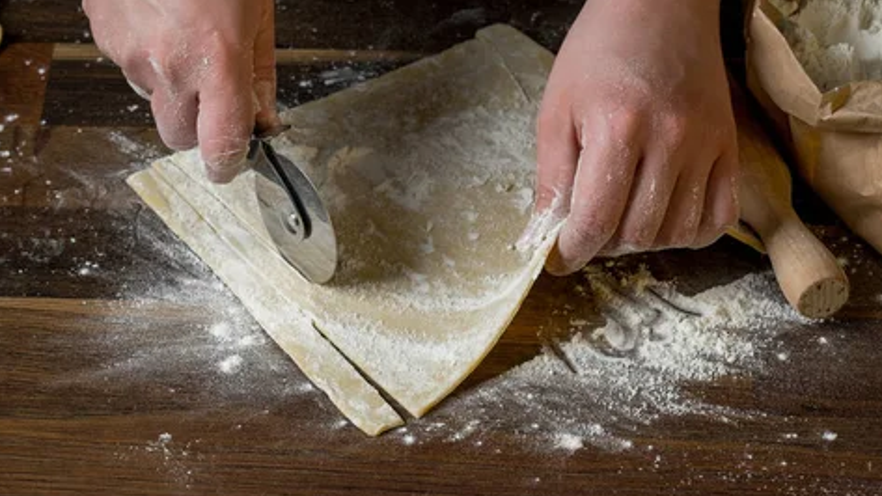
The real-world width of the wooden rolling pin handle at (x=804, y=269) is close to 3cm.
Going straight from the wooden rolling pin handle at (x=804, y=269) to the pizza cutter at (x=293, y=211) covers 29cm.
